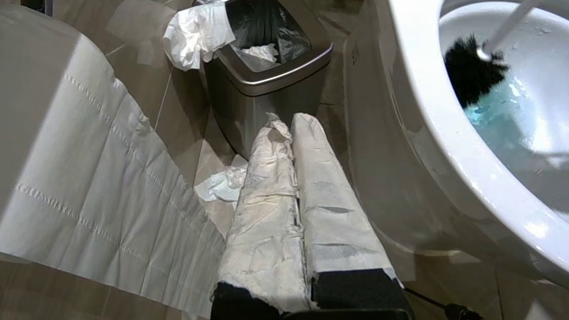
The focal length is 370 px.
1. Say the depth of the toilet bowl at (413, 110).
41.9 centimeters
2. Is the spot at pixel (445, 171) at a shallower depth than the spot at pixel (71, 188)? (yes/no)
No
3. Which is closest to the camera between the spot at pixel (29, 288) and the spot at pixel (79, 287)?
The spot at pixel (29, 288)
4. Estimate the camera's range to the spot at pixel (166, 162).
27.9 centimeters
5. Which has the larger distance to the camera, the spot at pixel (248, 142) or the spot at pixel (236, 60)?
The spot at pixel (248, 142)
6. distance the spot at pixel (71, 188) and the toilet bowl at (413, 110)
35.5 centimeters
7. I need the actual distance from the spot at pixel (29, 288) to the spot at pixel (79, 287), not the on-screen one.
7.3 centimeters
